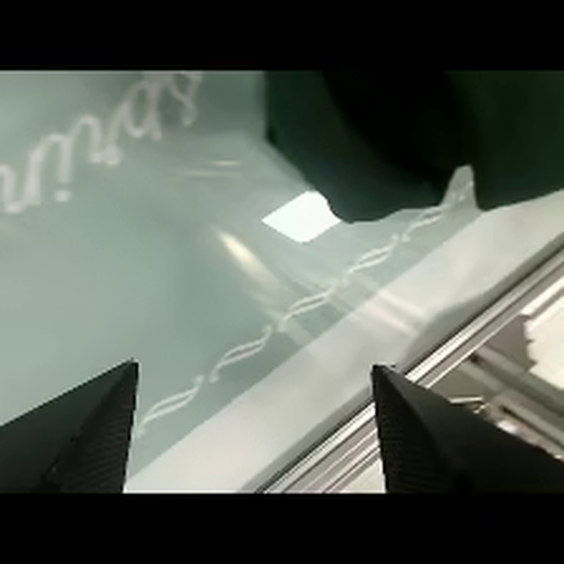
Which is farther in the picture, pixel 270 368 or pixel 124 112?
pixel 270 368

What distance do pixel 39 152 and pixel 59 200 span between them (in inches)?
0.64

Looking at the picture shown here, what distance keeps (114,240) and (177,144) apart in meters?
0.04

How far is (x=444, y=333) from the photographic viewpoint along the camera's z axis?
33.0 cm

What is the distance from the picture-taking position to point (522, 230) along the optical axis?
32.6 centimetres

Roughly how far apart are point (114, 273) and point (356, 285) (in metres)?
0.12

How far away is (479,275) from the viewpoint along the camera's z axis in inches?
12.76

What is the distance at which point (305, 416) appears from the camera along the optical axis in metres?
0.30

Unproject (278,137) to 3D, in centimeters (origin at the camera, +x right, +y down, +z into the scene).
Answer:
(0.6, -5.9, 23.0)

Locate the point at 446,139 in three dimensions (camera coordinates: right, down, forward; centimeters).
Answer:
(8.3, -6.8, 27.1)

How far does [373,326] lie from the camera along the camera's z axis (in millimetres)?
298

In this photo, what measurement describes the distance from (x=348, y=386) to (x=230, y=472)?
7.3 centimetres

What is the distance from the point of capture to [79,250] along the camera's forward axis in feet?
0.68

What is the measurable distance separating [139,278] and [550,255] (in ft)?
0.81

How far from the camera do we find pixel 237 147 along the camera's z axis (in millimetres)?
222

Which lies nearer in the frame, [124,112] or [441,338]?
[124,112]

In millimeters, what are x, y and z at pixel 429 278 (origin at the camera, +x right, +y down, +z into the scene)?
(83, -7, 300)

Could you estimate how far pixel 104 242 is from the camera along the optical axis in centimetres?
21.1

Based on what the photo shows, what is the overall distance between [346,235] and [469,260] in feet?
0.29

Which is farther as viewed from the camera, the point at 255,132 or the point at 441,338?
the point at 441,338

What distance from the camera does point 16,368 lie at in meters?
0.21
